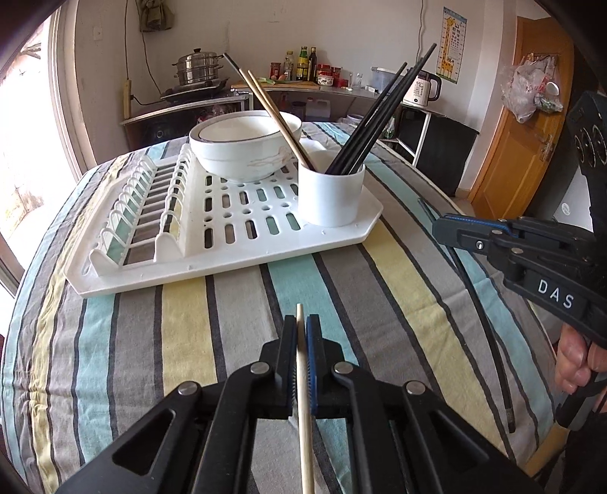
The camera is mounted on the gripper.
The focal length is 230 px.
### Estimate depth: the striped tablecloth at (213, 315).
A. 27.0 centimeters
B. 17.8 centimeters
B

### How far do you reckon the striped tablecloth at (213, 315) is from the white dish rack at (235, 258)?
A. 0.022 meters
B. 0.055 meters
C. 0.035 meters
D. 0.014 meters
B

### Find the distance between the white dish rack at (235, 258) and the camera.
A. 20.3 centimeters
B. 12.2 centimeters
A

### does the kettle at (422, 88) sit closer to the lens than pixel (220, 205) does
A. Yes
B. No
B

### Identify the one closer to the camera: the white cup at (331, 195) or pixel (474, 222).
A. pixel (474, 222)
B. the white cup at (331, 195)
A

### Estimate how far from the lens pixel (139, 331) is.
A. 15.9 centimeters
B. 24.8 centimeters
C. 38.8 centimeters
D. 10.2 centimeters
A

